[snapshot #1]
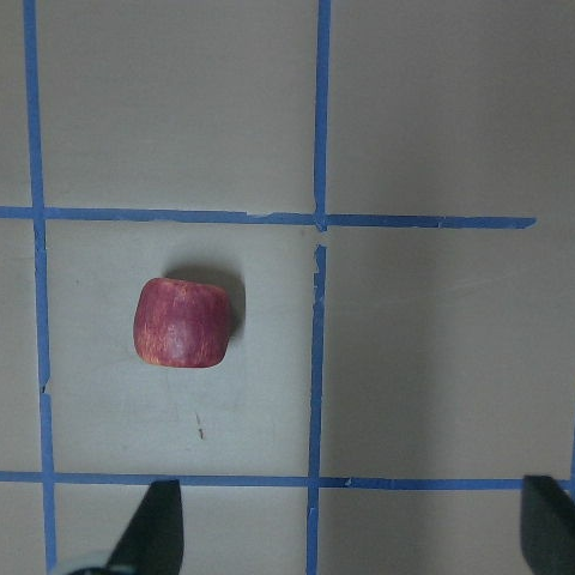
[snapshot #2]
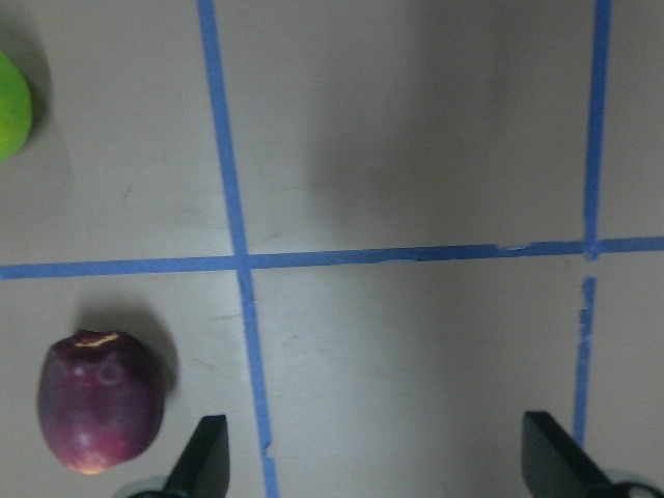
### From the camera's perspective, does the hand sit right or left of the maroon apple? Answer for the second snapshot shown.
Right

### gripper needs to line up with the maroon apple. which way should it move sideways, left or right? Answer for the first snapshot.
Left

